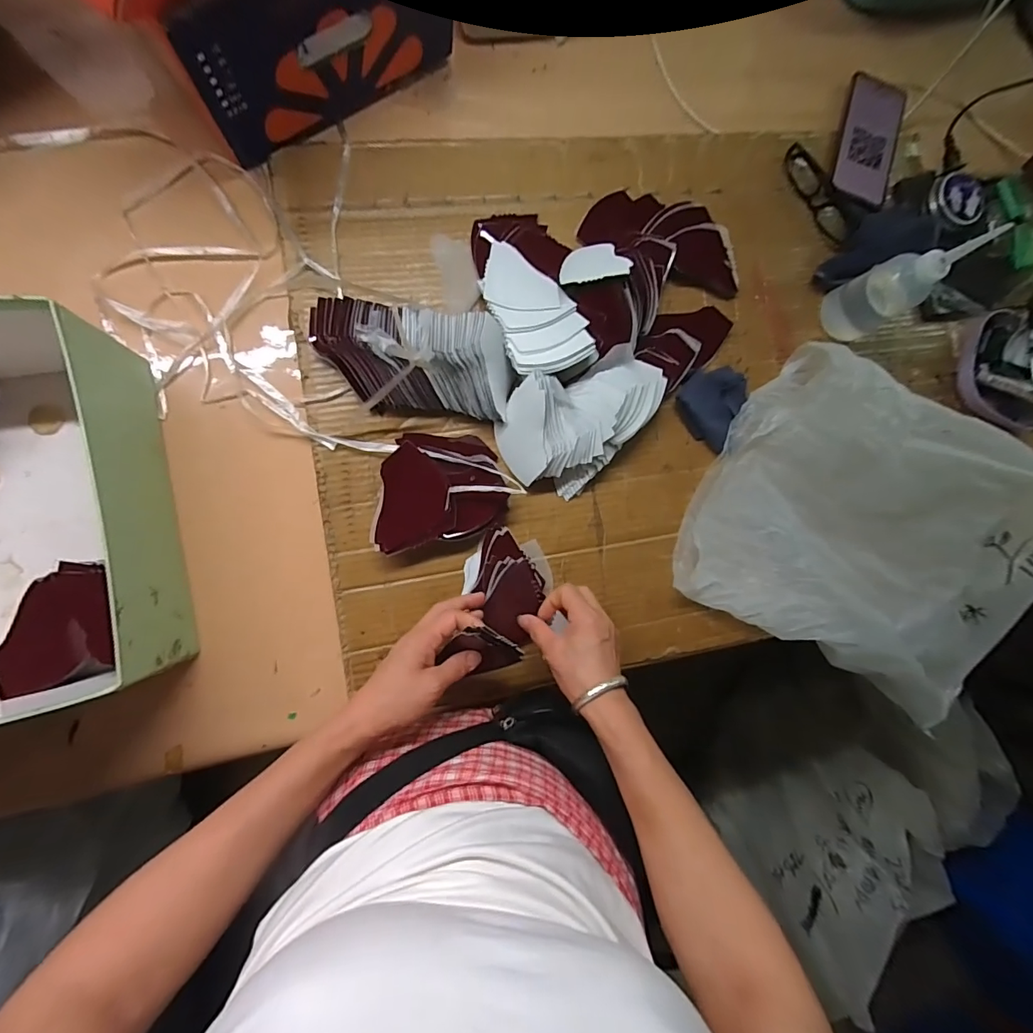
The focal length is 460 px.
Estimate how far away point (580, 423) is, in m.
0.462
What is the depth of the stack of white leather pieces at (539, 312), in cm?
48.7
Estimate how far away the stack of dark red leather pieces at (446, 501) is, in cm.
47.2
